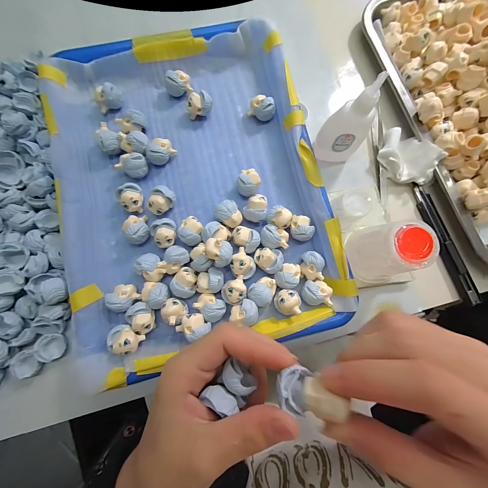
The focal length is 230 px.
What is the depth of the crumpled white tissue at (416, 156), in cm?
24.8
